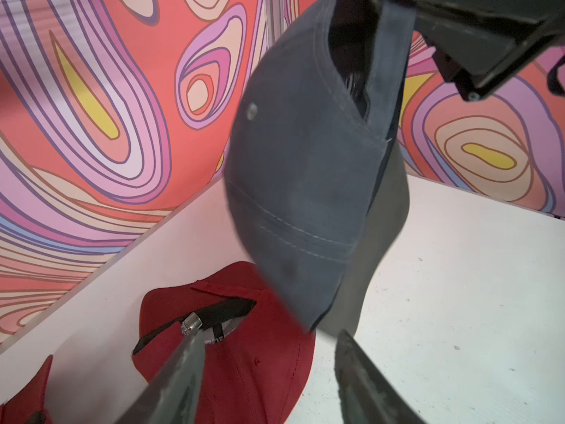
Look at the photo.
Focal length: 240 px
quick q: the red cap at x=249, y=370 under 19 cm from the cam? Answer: No
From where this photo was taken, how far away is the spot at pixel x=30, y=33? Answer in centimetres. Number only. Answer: 28.2
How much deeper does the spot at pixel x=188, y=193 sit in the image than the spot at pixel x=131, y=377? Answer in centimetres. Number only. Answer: 26.9
